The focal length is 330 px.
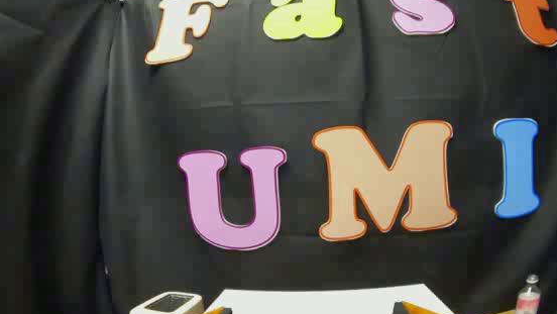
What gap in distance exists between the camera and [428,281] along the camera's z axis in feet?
2.276

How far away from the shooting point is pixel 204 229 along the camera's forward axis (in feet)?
2.725

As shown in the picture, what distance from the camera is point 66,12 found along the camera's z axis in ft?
2.588

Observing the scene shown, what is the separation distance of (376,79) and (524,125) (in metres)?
0.439

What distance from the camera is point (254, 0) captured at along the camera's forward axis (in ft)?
3.083

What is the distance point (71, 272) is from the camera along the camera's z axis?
73.5 centimetres

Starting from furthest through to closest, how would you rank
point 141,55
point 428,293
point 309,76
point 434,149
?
point 141,55 → point 309,76 → point 434,149 → point 428,293

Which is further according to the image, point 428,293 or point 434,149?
point 434,149

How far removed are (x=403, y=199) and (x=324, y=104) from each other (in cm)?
33.8

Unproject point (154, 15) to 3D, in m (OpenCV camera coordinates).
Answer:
(-0.455, -0.576, 1.003)

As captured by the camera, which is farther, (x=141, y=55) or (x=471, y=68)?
(x=141, y=55)

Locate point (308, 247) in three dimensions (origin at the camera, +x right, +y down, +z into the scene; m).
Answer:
(0.071, 0.256, 0.769)

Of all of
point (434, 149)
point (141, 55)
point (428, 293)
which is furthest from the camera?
point (141, 55)

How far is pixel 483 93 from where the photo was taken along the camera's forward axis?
725 mm

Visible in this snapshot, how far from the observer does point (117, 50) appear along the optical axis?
3.219 ft

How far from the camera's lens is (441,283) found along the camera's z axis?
0.686m

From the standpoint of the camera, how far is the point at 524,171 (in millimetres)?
671

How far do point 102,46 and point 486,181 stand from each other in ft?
4.272

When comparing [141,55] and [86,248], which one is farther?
[141,55]

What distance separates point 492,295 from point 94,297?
116.1cm

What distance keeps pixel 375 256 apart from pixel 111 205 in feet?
2.543

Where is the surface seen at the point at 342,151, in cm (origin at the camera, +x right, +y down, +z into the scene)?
(15.7, -1.4, 77.8)

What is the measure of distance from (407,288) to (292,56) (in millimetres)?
722
